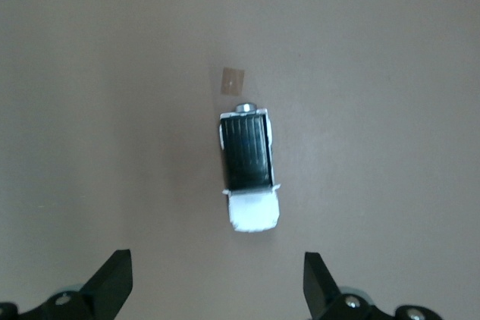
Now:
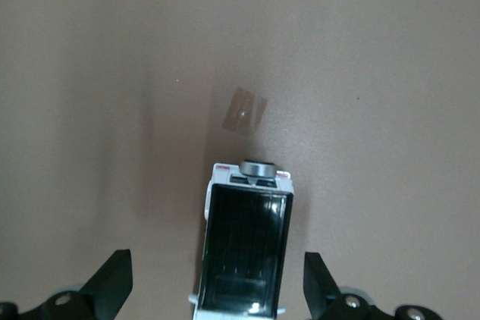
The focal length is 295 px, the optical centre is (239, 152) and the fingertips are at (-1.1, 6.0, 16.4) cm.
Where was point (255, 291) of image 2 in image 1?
[258, 170]
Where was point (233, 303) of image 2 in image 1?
[248, 180]
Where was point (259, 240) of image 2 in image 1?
[253, 146]
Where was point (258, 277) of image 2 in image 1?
[257, 162]
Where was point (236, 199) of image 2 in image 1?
[235, 124]
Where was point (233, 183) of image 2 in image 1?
[232, 116]
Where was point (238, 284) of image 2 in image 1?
[247, 170]
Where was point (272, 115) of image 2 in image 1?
[249, 79]
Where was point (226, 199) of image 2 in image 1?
[229, 125]
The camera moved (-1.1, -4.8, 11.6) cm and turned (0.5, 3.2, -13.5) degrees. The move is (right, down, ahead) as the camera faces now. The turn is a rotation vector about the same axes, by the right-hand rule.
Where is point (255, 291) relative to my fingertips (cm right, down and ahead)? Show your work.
In image 1: (258, 170)
Lens distortion: small
With the camera's turn undone = (258, 170) rotated by (-0.5, -3.2, 13.5) degrees = (237, 175)
Parallax in y = 175 - 291 = -116 px
Pixels from centre = 175 - 152 = 23 px
Depth = (focal length * move down - pixels from centre * move ahead) / parallax = (295 * (-4.8) - 23 * 11.6) / (-116) = (-1416 - 266.8) / (-116) = -1682.8 / (-116) = 14.5 cm
Right of the camera = (x - centre x) * depth / focal length = (255 - 239) * 14.5 / 295 = 0.8 cm
Down from the camera = (y - centre y) * depth / focal length = (291 - 152) * 14.5 / 295 = 6.8 cm
From the fingertips = (right, down, depth) - fingertips = (0.8, 6.8, 14.5) - (-1.1, 6.0, 16.4) = (1.9, 0.8, -1.9) cm
Is that point where the fingertips would close? yes
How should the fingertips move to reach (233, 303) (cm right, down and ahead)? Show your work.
In image 1: (248, 180)
Lens distortion: small
With the camera's turn undone = (248, 180) rotated by (-0.5, -3.2, 13.5) degrees = (225, 182)
Parallax in y = 182 - 303 = -121 px
Pixels from centre = 182 - 152 = 30 px
Depth = (focal length * move down - pixels from centre * move ahead) / parallax = (295 * (-4.8) - 30 * 11.6) / (-121) = (-1416 - 348) / (-121) = -1764 / (-121) = 14.6 cm
Right of the camera = (x - centre x) * depth / focal length = (233 - 239) * 14.6 / 295 = -0.3 cm
Down from the camera = (y - centre y) * depth / focal length = (303 - 152) * 14.6 / 295 = 7.5 cm
From the fingertips = (right, down, depth) - fingertips = (-0.3, 7.5, 14.6) - (-1.1, 6.0, 16.4) = (0.8, 1.5, -1.8) cm
Is that point where the fingertips would close? maybe
